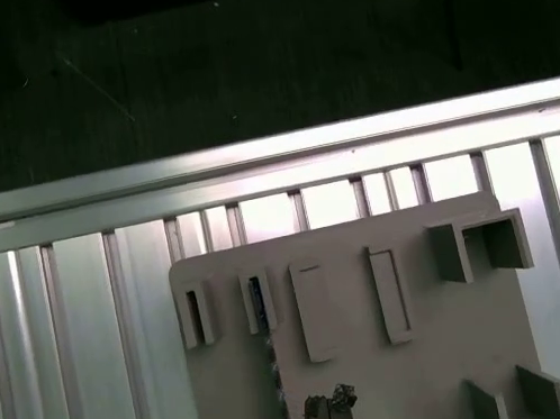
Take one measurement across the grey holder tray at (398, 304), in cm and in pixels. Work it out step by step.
True span ≈ 20.6 cm
Opposite edges: (199, 411), (531, 336)
Span in the image = √((531 - 199)² + (411 - 336)²) = 340 px
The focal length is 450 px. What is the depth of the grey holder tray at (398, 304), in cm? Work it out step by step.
Distance = focal length · true span / span in the image = 450 · 20.6 / 340 = 27.3 cm
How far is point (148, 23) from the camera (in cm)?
110.8
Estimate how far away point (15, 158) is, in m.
1.08
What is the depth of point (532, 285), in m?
0.28
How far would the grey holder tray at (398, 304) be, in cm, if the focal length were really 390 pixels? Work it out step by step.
Distance = focal length · true span / span in the image = 390 · 20.6 / 340 = 23.6 cm
